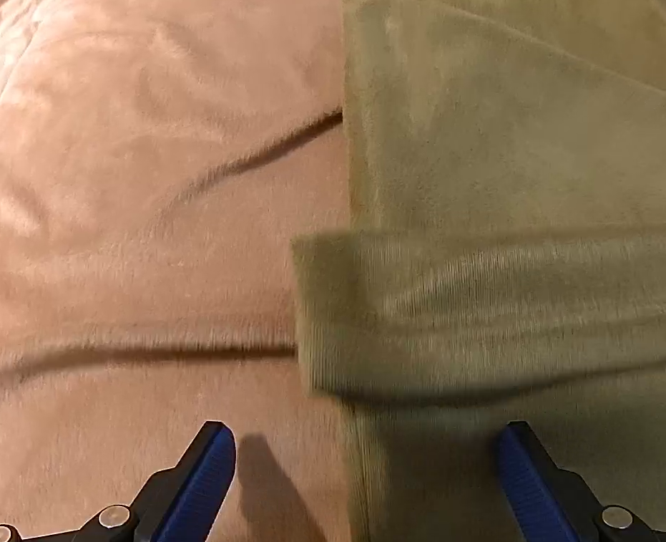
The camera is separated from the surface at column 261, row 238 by 14.6 cm.
